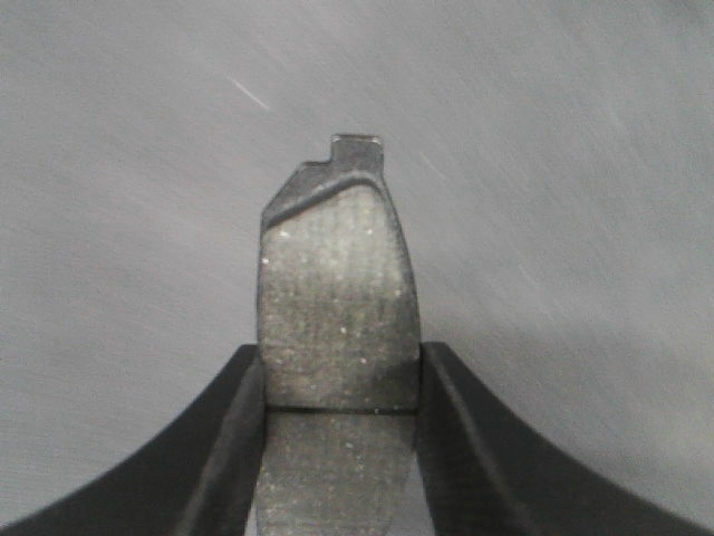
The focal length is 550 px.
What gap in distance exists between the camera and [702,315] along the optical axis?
26.3cm

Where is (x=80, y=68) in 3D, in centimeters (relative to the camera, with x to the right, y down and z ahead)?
(-11.9, -7.9, 25.1)

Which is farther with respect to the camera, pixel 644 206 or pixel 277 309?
pixel 644 206

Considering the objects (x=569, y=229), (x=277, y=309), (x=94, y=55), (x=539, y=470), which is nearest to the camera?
(x=539, y=470)

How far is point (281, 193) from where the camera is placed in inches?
4.56

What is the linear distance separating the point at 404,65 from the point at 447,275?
111 mm

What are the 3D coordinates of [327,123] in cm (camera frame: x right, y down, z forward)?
(-0.8, -6.0, 27.5)

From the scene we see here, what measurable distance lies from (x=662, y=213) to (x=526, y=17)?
0.12m

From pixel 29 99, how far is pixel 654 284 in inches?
12.20

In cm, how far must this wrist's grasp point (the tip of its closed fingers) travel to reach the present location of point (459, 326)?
15.2

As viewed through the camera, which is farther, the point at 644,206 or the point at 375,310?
the point at 644,206

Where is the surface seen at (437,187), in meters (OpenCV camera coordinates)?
(0.046, -0.028, 0.272)

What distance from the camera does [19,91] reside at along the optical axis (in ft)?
0.87

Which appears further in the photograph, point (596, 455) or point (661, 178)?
point (661, 178)

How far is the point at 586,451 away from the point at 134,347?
21.1cm

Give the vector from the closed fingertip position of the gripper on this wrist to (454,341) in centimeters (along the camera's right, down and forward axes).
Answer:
(5.0, 1.4, 12.9)

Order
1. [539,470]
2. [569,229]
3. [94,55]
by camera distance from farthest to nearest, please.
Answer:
[569,229]
[94,55]
[539,470]

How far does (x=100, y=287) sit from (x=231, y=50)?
12.8cm

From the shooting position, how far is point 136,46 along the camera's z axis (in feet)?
0.83

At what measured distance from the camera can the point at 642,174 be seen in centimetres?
27.5

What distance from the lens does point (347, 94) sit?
28.3cm

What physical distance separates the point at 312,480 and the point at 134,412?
16.8 cm

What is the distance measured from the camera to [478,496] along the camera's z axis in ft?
0.26

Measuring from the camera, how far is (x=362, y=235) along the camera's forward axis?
0.366 feet

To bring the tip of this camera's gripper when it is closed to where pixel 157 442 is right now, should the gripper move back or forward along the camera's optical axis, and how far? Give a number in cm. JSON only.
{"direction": "back", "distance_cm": 4.0}

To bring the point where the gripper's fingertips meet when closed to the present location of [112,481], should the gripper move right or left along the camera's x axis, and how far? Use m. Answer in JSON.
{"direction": "left", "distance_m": 0.030}

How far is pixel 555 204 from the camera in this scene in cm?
27.3
